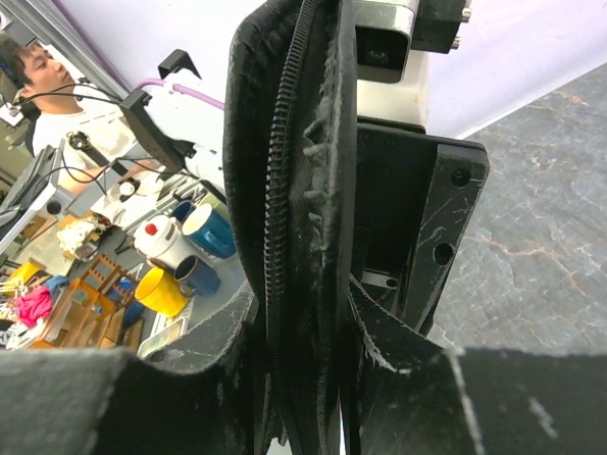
Can you estimate how far the spot at (108, 249) is from the spot at (547, 122)? Give it in centimetres. Round it.
Answer: 376 centimeters
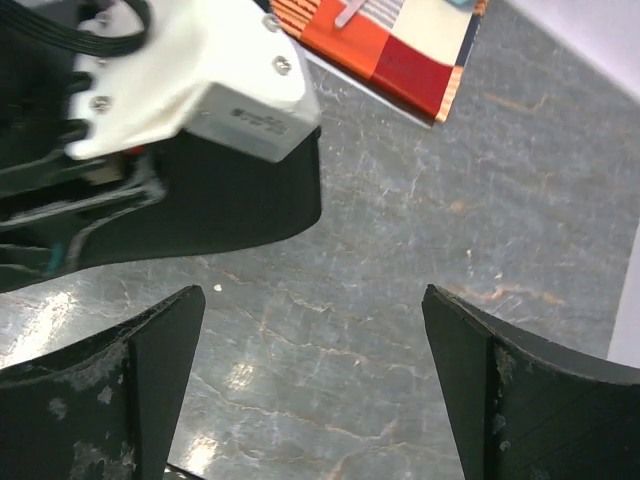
Can you estimate how far the spot at (194, 405) is from the spot at (187, 192)? Give it in centimetres. Round it.
Answer: 25 centimeters
